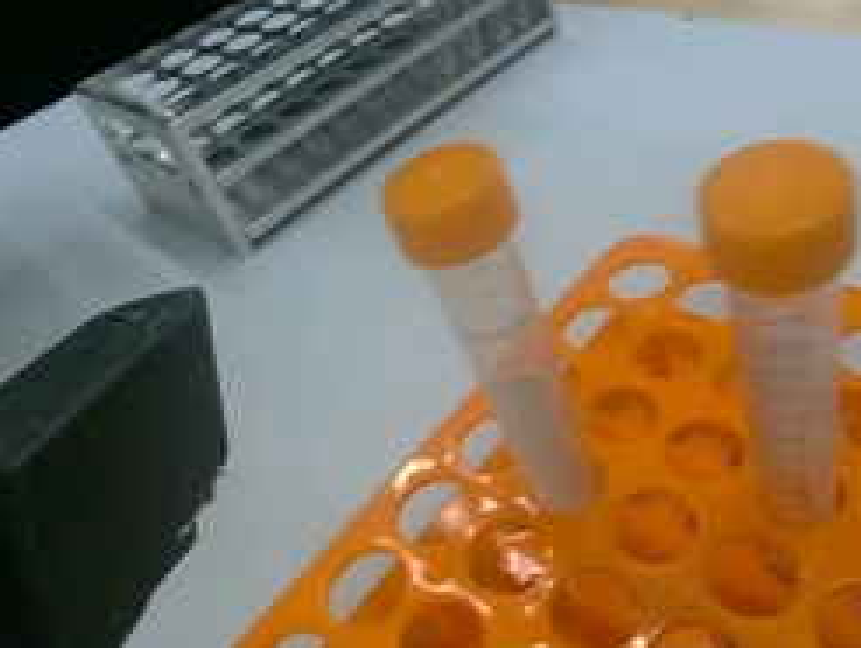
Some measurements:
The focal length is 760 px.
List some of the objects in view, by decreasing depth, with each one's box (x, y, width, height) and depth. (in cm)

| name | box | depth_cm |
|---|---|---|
| glass test tube | [382, 144, 220, 371] | 11.6 |
| glass test tube | [700, 140, 158, 385] | 9.7 |

